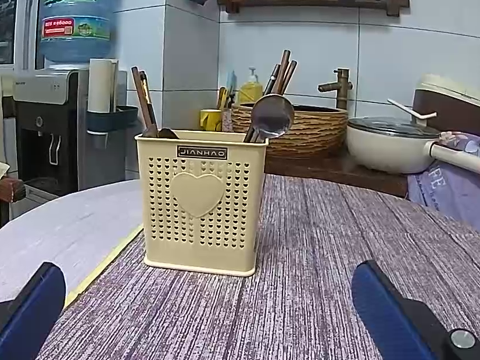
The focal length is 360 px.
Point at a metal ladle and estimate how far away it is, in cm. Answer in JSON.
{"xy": [273, 113], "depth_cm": 37.7}
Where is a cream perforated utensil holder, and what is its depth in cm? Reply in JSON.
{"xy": [202, 179], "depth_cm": 37.8}
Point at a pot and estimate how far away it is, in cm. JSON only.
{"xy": [389, 145], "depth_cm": 83.4}
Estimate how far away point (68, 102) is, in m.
1.03
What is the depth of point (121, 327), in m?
0.30
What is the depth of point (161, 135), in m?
0.43
